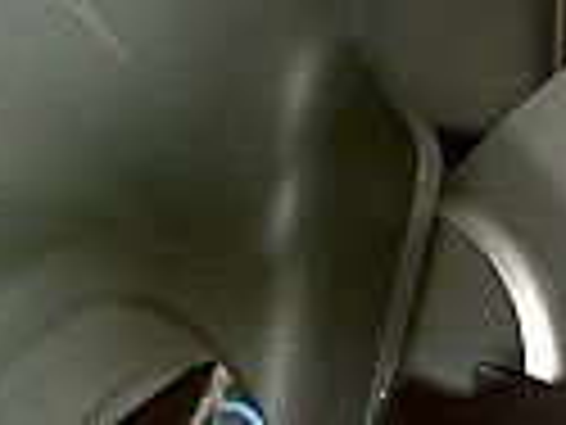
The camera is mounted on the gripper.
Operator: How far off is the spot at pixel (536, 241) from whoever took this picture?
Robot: 0.128 meters
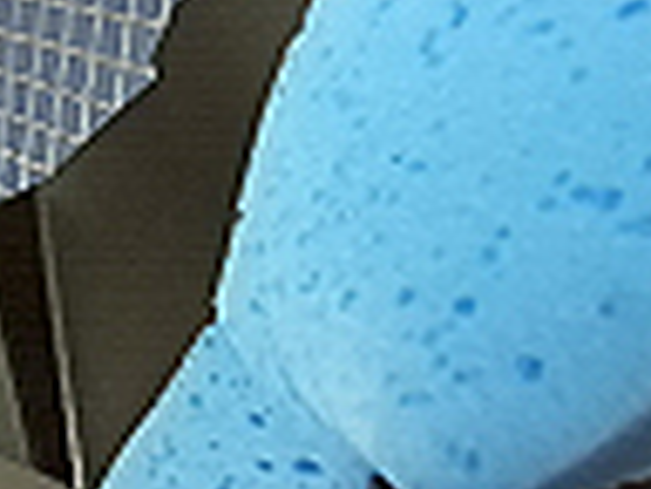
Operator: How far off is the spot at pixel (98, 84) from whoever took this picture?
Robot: 0.724 meters
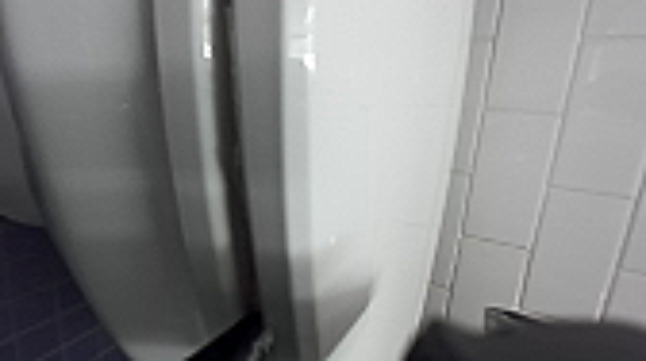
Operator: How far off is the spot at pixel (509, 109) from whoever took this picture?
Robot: 0.419 meters
